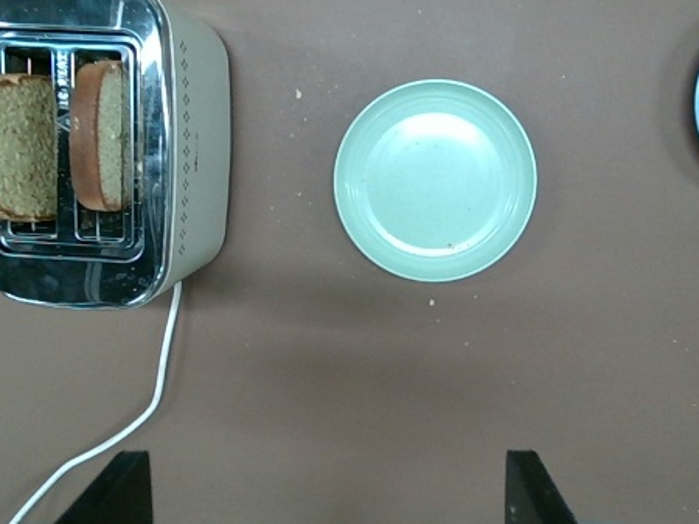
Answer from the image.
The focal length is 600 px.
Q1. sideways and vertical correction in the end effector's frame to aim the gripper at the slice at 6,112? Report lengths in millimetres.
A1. left: 241 / up: 125

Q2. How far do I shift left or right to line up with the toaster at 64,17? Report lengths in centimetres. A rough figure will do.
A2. left: 21

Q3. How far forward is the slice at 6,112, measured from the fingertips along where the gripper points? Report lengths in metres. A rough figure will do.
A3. 0.26

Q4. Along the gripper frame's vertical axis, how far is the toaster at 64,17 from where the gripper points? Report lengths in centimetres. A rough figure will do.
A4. up: 19

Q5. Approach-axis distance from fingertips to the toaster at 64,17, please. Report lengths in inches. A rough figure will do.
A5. 11

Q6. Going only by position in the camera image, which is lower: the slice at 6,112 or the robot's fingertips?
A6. the robot's fingertips

